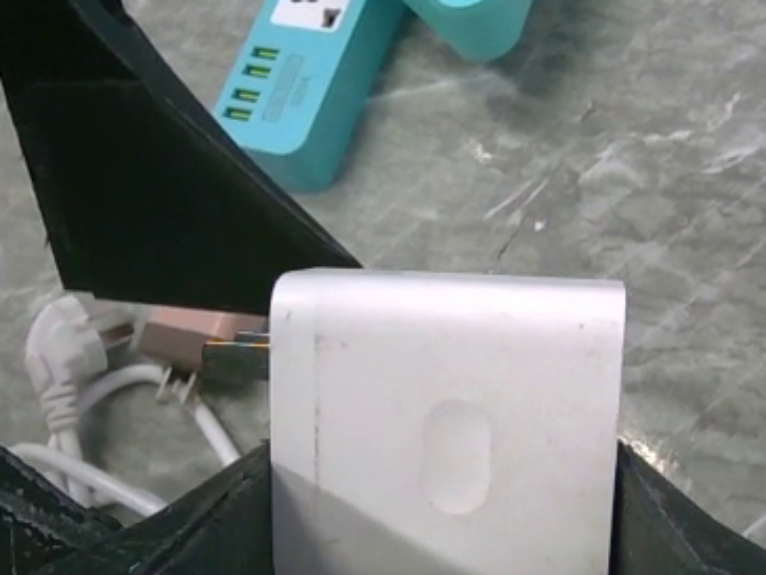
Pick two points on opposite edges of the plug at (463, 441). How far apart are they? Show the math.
True span ≈ 5.4 cm
Opposite edges: (272, 433), (615, 448)
Apparent span = √((615 - 272)² + (448 - 433)²) = 343 px
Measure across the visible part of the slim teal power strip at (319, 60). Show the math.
True span ≈ 5.7 cm
Opposite edges: (253, 29), (372, 86)
Apparent span = √((372 - 253)² + (86 - 29)²) = 132 px
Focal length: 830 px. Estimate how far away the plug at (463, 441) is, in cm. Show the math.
Depth = focal length × true span / apparent span = 830 × 5.4 / 343 = 13.1 cm
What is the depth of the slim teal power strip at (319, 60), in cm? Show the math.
Depth = focal length × true span / apparent span = 830 × 5.7 / 132 = 35.8 cm
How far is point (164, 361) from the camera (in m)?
0.35
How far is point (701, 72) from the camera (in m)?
0.33
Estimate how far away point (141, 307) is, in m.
0.37
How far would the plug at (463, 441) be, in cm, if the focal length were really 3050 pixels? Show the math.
Depth = focal length × true span / apparent span = 3050 × 5.4 / 343 = 48.0 cm
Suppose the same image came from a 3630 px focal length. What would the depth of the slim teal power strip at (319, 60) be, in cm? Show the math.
Depth = focal length × true span / apparent span = 3630 × 5.7 / 132 = 156.8 cm
